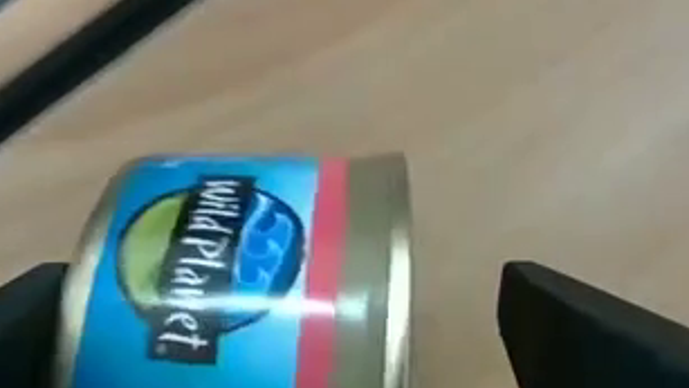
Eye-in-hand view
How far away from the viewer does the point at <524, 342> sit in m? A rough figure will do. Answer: I'd estimate 0.10 meters.
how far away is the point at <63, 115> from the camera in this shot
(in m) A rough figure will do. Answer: Roughly 0.15 meters from the viewpoint.
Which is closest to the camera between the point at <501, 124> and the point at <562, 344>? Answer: The point at <562, 344> sits closer.
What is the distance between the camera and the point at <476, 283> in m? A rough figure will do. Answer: The point at <476, 283> sits about 0.16 meters away.
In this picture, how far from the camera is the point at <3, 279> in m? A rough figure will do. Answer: Close to 0.15 meters.
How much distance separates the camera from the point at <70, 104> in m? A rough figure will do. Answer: Depth: 0.16 meters.
